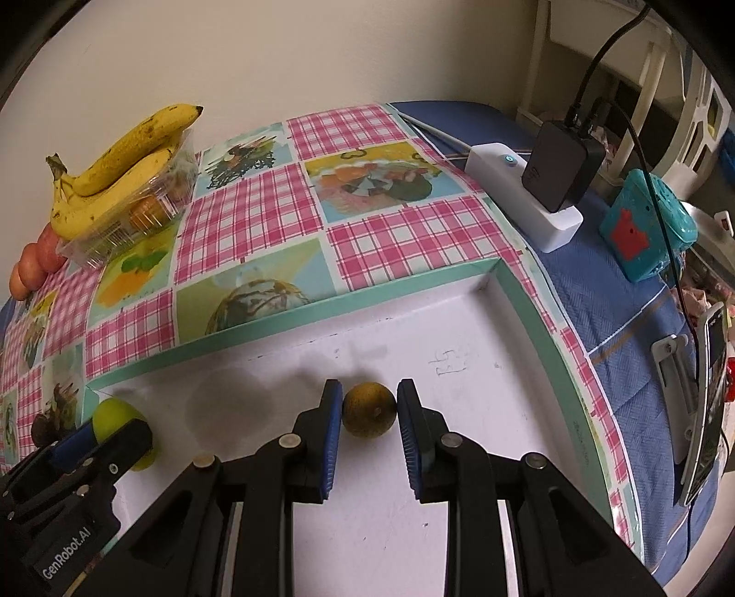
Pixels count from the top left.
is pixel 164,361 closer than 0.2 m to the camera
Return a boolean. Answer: True
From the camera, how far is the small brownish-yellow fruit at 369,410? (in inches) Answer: Around 4.6 in
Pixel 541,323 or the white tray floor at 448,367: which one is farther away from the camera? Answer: The white tray floor at 448,367
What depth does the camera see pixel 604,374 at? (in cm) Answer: Around 13.8 cm
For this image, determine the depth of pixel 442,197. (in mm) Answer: Around 198 mm
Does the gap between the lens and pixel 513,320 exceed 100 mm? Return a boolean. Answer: True
